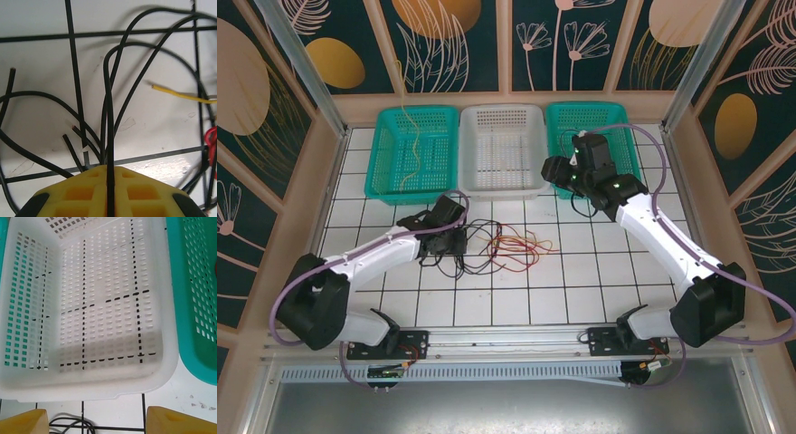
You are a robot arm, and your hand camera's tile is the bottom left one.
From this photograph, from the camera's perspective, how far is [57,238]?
46.9 centimetres

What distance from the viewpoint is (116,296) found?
38.2 cm

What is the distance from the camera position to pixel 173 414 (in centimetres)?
8.2

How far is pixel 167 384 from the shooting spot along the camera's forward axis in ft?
1.011

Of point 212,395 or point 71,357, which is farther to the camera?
point 71,357

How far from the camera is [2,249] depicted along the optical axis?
40.5cm

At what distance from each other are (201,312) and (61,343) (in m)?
0.246

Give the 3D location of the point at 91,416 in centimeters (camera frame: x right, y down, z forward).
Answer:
(-2.6, 13.8, 34.6)

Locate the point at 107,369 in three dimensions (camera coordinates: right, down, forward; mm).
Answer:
(-3, 67, 352)

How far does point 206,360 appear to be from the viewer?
207 mm

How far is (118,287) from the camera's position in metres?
0.388

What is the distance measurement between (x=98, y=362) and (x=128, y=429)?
10.5cm

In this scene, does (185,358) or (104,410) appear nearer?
(185,358)

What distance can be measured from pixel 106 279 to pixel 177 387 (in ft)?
0.687

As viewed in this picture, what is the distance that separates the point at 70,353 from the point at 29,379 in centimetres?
8.1

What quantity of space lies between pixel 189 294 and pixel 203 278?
72 mm

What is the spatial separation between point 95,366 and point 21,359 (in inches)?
4.67

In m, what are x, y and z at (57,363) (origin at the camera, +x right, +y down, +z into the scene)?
(-0.089, 0.067, 0.397)

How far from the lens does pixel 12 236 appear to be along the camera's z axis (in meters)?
0.406

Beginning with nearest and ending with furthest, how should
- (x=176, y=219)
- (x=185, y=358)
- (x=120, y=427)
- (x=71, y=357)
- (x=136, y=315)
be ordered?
(x=185, y=358) < (x=176, y=219) < (x=120, y=427) < (x=136, y=315) < (x=71, y=357)

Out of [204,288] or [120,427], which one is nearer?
[204,288]

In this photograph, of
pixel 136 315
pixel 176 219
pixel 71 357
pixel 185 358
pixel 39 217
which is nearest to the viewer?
pixel 185 358

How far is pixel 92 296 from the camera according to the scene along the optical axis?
0.405 metres
